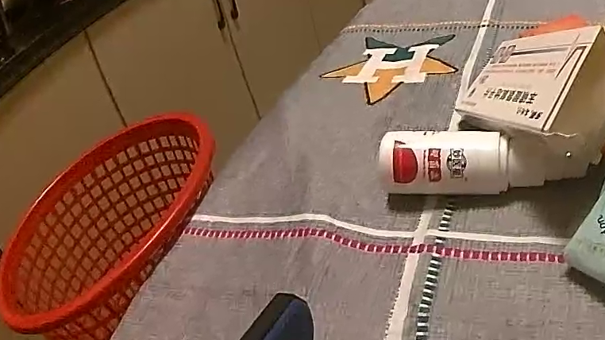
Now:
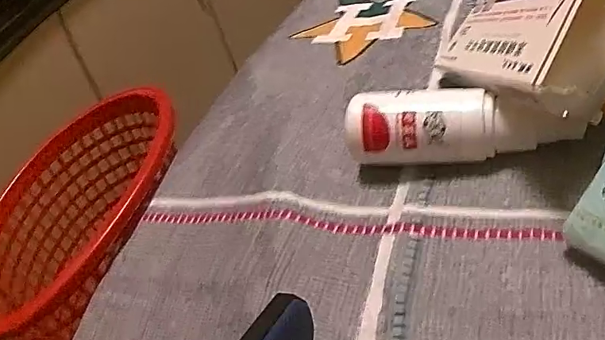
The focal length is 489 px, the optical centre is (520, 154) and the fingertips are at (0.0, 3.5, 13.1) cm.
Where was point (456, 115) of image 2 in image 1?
[475, 153]
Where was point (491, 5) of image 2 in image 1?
[506, 57]
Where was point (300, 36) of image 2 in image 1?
[330, 76]
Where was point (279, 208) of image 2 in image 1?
[315, 228]
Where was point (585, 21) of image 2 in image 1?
[587, 76]
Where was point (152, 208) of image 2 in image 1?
[194, 223]
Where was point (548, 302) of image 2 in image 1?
[549, 313]
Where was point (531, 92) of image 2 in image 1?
[540, 136]
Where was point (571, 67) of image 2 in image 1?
[574, 115]
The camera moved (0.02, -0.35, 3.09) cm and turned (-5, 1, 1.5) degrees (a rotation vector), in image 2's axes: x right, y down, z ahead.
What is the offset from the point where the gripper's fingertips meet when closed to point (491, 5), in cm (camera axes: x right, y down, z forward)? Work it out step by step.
Match in image 1: (506, 57)
Lens distortion: small
Without the rotation = (506, 57) rotated by (5, -1, -1.5) degrees = (494, 12)
Parallax in y = 12 − 5 = 7 px, too small to triangulate
Estimated depth ≈ 21.0 cm
Right of the camera ≈ -1.3 cm
Down from the camera ≈ -6.7 cm
From the fingertips = (right, down, depth) − fingertips = (-1.3, -6.7, 21.0) − (0.0, 3.5, 13.1) = (-1.3, -10.2, 7.9) cm
Between the fingers? no
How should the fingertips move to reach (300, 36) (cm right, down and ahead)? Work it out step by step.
Match in image 1: (330, 76)
Lens distortion: too large to triangulate
Estimated depth ≈ 29.9 cm
Right of the camera ≈ -14.9 cm
Down from the camera ≈ -8.0 cm
From the fingertips = (right, down, depth) − fingertips = (-14.9, -8.0, 29.9) − (0.0, 3.5, 13.1) = (-14.9, -11.5, 16.8) cm
Between the fingers? no
